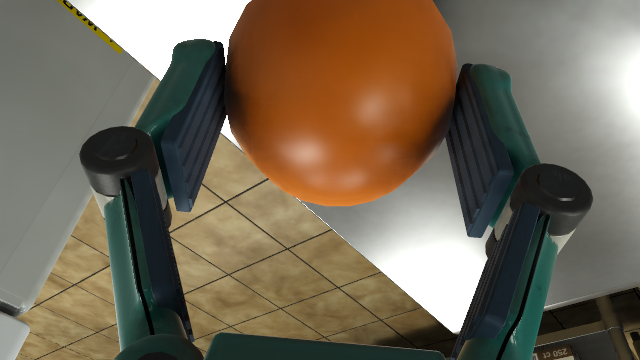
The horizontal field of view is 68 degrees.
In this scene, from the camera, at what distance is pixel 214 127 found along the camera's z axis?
13.1 cm

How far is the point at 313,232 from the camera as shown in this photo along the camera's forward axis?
63.55 inches

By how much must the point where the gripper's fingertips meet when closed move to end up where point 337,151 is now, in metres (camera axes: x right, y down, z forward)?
(-0.001, 0.014, -0.018)

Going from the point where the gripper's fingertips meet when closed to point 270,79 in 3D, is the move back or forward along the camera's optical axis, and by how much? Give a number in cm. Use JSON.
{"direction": "back", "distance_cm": 2.1}

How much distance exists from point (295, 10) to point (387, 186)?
5.2 cm

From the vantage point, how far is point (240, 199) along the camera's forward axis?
4.972ft

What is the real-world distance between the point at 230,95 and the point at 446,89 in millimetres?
57

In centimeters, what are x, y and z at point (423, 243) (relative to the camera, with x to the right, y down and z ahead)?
(5.6, 3.4, 25.6)

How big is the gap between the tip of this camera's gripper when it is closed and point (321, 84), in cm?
2.6

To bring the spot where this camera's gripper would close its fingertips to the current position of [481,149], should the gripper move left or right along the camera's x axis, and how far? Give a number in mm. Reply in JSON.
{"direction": "right", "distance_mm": 33}

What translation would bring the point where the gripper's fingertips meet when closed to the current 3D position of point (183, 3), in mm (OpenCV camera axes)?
(-53, -41, 32)

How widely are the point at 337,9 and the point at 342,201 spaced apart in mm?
53

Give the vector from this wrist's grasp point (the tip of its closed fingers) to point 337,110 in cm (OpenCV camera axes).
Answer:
(-0.1, 0.4, -2.4)

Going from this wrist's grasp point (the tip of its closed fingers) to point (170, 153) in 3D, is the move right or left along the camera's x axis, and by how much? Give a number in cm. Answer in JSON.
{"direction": "left", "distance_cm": 3.8}

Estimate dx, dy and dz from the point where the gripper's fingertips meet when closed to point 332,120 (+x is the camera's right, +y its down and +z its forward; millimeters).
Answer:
(-2, 7, -23)

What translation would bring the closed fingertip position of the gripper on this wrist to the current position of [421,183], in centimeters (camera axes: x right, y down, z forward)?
(4.3, 2.2, 8.9)

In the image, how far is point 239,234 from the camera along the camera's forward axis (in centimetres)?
164.8

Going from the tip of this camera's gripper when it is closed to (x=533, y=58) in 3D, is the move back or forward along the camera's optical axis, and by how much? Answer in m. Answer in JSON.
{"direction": "forward", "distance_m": 0.039}

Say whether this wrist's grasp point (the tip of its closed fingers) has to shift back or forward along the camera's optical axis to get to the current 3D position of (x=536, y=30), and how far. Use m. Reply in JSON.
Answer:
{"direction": "forward", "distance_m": 0.031}

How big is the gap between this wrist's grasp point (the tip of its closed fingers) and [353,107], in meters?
0.02
